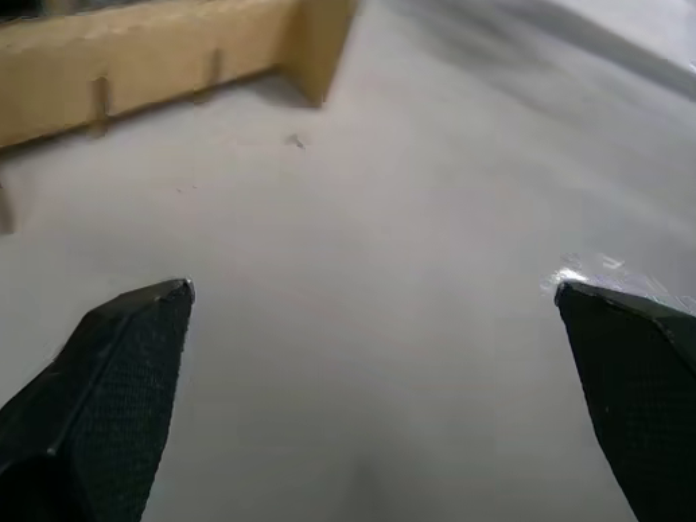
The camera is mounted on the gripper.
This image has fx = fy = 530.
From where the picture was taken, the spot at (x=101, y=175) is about 6.1 inches away.
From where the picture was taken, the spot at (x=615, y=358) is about 3.3 inches away.
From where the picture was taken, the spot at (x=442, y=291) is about 6.5 inches away.
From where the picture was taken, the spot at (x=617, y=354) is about 3.3 inches away.
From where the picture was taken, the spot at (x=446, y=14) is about 12.4 inches away.
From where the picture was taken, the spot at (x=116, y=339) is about 2.7 inches away.
